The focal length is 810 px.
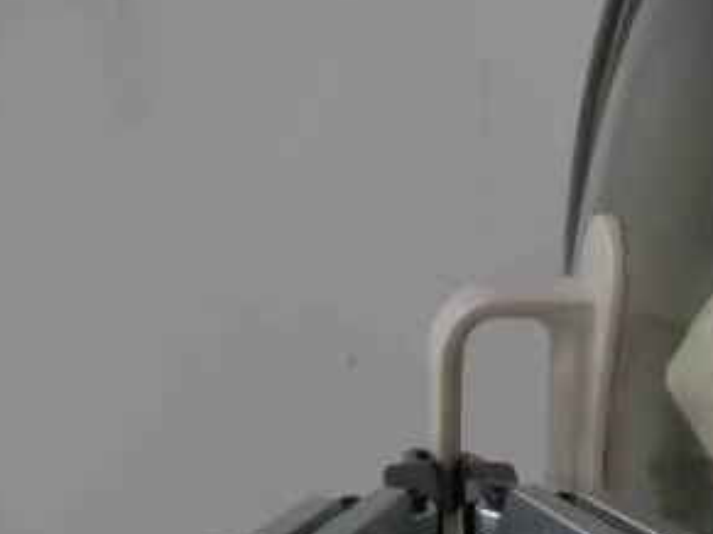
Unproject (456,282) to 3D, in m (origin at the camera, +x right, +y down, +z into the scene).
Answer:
(0.065, 0.010, 0.516)

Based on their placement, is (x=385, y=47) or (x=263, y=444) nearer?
(x=385, y=47)

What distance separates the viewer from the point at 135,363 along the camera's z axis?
0.537 m

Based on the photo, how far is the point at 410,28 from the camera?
49.3 cm

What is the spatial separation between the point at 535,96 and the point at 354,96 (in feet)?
0.368

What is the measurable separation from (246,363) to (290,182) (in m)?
0.122

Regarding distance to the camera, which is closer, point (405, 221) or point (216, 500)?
point (405, 221)

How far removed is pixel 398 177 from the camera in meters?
0.507

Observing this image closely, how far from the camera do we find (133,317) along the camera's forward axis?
0.532m

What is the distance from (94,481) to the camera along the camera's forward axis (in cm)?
55.3

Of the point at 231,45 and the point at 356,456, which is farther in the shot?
the point at 356,456

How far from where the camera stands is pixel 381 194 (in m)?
0.510

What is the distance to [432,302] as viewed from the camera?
51.9 cm

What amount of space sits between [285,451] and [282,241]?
0.142 metres

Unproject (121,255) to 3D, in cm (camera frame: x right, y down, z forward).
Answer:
(-15.0, -0.7, 52.6)

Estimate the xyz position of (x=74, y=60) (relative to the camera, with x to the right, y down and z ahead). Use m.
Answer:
(-0.173, -0.127, 0.509)

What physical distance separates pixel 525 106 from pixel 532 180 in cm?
4.6

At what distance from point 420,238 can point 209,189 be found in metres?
0.137

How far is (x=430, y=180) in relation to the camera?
0.506 m

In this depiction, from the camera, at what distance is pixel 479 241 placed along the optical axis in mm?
510

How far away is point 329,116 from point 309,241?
79 mm
